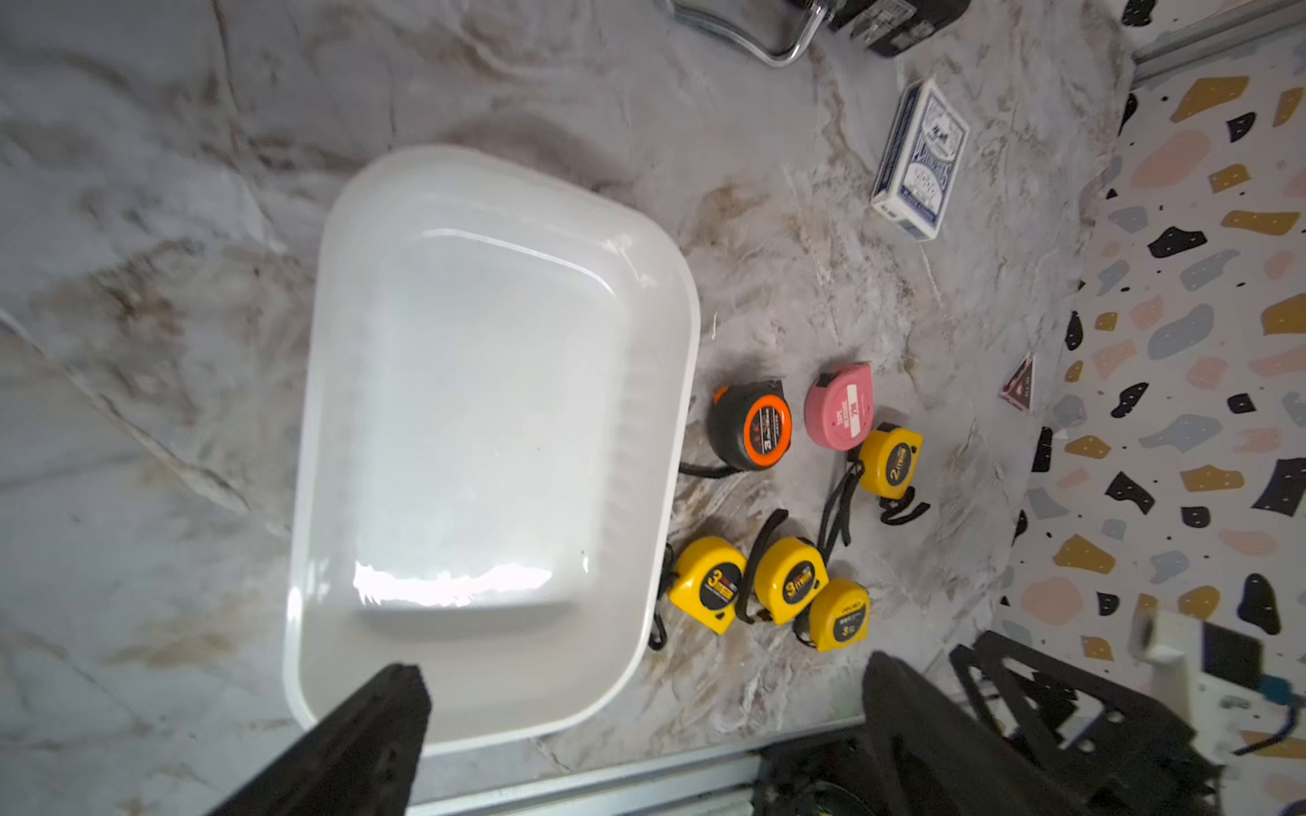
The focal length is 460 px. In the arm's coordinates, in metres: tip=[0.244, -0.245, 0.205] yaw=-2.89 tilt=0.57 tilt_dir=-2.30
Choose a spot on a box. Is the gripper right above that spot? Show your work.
Box: at (918, 168)
Going straight down, the gripper lands at: (488, 470)
Error right in the image ≈ 0.327 m
Error up in the image ≈ 0.191 m
Image right, in the arm's axes = (cos(yaw), sin(yaw)) = (cos(-2.89), sin(-2.89)) = (-0.969, -0.249)
Image up, in the arm's axes = (-sin(yaw), cos(yaw)) = (0.249, -0.969)
Move = error right · image right + error up · image up = 0.327 · (-0.969, -0.249) + 0.191 · (0.249, -0.969) = (-0.269, -0.267) m
Target = tip + move = (0.244, -0.245) + (-0.269, -0.267) = (-0.025, -0.512) m
Distance to move = √((-0.269)² + (-0.267)²) = 0.379 m
Lined up (within 0.02 m)? 0.379 ≥ 0.02, so no
